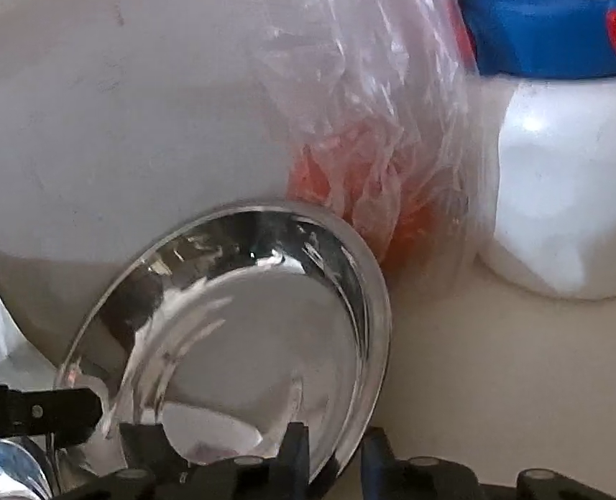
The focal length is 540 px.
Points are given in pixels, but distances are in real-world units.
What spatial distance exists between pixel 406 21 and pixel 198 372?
0.523ft

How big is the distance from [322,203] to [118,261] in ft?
0.379

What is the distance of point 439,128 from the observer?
0.182m

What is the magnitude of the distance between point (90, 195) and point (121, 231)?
0.026 meters

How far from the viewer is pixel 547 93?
164 millimetres

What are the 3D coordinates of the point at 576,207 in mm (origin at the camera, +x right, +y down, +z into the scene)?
(99, -18, 180)

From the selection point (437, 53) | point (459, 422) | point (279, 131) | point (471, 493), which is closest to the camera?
point (471, 493)

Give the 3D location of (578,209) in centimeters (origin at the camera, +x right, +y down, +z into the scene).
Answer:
(10.0, -1.7, 18.1)

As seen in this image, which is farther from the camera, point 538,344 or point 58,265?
point 58,265

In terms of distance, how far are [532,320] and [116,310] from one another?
186 millimetres

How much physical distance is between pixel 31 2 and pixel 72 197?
97mm

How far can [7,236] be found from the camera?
0.235m

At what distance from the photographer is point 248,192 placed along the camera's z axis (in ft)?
0.910

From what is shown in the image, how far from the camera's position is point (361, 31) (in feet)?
0.545

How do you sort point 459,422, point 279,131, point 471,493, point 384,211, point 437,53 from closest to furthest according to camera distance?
point 471,493, point 437,53, point 459,422, point 384,211, point 279,131

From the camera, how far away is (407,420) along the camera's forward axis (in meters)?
0.204

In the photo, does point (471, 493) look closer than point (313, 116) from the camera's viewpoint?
Yes

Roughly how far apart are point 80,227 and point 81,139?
46 mm

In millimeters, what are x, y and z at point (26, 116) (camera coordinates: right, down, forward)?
(-129, -64, 215)

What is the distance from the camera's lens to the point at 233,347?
220 mm

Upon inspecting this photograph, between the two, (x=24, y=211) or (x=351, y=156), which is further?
(x=24, y=211)

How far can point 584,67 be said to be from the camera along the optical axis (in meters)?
0.153

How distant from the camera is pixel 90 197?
247mm
